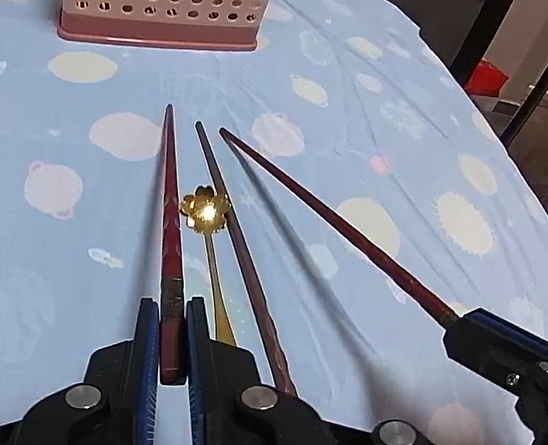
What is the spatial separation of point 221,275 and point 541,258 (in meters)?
0.311

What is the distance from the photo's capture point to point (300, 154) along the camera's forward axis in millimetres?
322

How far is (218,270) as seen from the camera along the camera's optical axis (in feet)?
0.783

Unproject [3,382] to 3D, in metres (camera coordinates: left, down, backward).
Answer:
(0.113, 0.073, -0.160)

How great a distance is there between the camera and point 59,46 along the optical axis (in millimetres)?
310

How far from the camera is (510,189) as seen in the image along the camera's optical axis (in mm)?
419

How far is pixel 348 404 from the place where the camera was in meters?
0.217

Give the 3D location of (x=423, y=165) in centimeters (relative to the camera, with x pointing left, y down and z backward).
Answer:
(-13.2, -4.7, -37.4)

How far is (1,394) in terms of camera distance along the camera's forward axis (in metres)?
0.156

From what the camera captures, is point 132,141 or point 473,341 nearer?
point 473,341

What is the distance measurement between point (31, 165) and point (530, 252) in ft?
1.339

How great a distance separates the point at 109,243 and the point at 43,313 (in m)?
0.053

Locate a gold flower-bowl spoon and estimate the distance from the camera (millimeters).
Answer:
[205,232], 250 millimeters

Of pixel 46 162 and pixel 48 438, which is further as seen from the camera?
pixel 46 162

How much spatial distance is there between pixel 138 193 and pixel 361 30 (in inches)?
15.93

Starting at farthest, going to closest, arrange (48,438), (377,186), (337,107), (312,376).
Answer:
(337,107) → (377,186) → (312,376) → (48,438)

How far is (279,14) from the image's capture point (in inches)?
18.57

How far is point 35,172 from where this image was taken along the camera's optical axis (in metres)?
0.231
